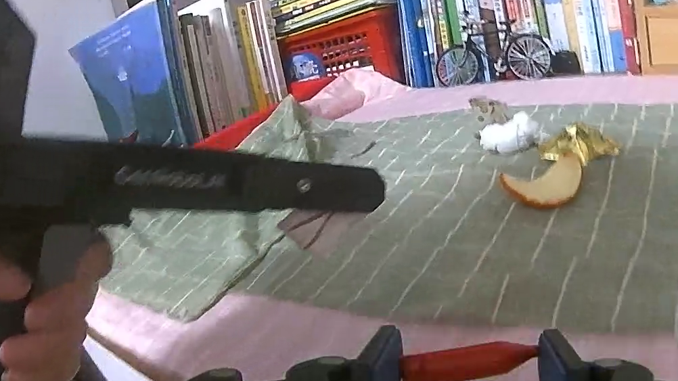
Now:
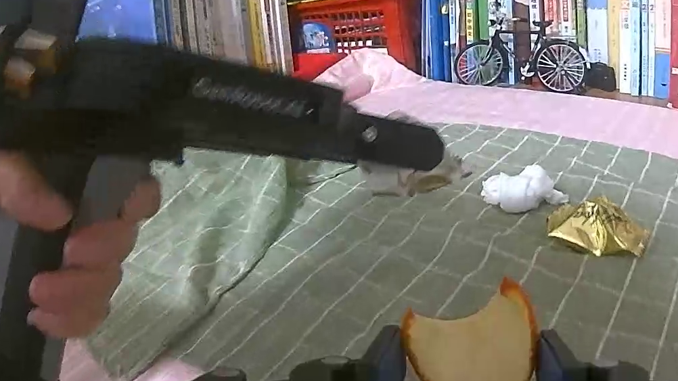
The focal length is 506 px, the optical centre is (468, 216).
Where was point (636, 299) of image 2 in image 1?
[620, 186]
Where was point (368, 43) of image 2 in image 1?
[355, 64]
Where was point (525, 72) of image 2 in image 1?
[498, 67]
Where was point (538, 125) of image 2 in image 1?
[517, 102]
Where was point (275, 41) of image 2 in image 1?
[270, 73]
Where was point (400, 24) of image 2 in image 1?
[382, 42]
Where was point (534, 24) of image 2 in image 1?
[500, 24]
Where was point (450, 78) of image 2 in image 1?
[433, 84]
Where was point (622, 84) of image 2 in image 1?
[585, 64]
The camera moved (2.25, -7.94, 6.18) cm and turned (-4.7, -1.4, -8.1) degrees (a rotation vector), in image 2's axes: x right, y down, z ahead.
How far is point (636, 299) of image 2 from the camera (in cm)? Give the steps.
In image 1: (620, 186)
Lens distortion: too large to triangulate
Estimated depth ≈ 27.2 cm
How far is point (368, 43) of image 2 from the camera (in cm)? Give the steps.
In image 1: (355, 64)
Lens distortion: too large to triangulate
Estimated depth ≈ 69.4 cm
